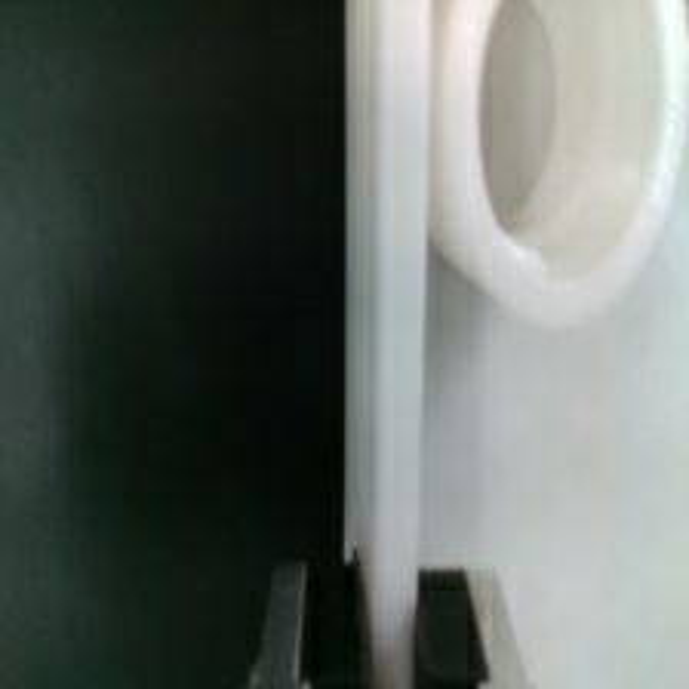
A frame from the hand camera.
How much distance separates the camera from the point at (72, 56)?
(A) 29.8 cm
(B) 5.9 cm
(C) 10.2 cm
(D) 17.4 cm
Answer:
C
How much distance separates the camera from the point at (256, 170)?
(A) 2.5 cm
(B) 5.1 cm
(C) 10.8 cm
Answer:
C
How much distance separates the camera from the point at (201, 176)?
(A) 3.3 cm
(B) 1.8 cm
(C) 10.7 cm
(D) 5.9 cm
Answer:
C
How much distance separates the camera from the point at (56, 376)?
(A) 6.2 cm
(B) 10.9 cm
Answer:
B
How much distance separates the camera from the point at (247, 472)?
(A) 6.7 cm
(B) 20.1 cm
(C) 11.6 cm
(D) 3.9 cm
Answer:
C
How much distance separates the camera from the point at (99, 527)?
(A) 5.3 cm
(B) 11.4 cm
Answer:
B
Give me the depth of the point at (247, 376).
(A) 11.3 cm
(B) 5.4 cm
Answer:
A
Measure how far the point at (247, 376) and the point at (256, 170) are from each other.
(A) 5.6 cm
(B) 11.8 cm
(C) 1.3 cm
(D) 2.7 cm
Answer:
D
